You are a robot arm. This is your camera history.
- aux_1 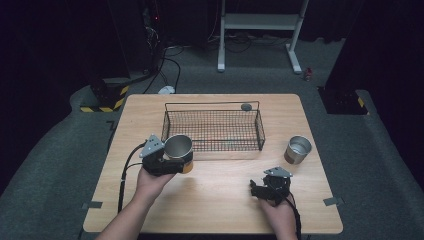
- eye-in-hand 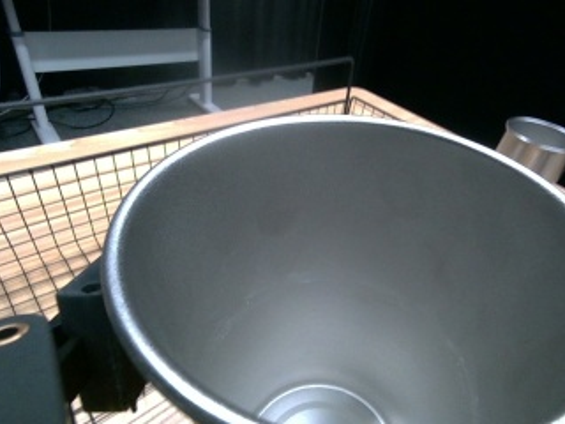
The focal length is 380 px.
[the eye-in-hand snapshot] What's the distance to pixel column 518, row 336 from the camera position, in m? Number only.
0.073
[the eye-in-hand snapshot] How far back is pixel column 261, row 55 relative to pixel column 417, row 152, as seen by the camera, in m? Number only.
2.279
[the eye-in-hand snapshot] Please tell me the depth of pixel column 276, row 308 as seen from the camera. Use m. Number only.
0.118
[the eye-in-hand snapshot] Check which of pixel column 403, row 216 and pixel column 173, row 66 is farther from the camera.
pixel column 173, row 66
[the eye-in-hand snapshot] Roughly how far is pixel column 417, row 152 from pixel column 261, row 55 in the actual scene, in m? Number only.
2.475
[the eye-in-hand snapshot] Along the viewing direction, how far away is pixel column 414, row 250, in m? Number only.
0.101
